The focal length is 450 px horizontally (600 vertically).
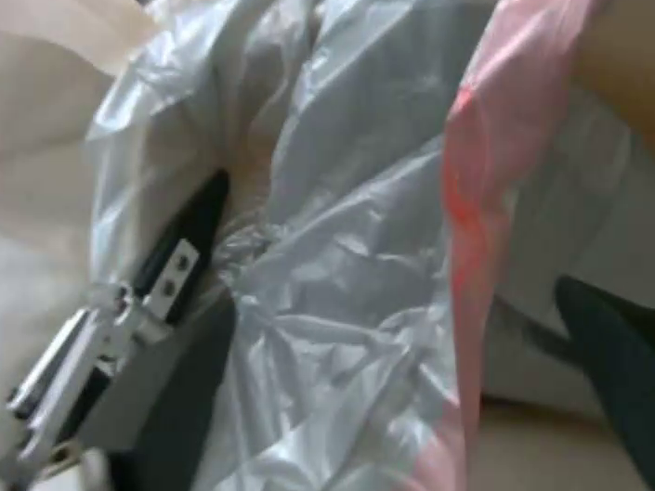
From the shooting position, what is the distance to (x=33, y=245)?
362 millimetres

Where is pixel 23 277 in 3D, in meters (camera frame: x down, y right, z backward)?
(0.019, -0.231, -0.358)

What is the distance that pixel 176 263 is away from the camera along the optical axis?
185 millimetres

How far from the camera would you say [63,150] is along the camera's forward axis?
0.351 meters

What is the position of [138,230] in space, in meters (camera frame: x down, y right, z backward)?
(-0.004, -0.075, -0.185)

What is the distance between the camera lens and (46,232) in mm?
365

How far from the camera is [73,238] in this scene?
1.228 ft

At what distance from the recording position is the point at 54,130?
0.339 metres

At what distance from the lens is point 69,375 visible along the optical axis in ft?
0.524

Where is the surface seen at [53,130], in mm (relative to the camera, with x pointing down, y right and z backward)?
(-62, -197, -339)

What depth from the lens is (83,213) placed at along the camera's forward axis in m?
0.375

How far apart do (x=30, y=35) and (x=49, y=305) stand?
0.159m

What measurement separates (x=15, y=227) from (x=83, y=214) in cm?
4.5

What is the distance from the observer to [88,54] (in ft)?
1.046

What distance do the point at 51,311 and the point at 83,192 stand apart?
0.075 metres
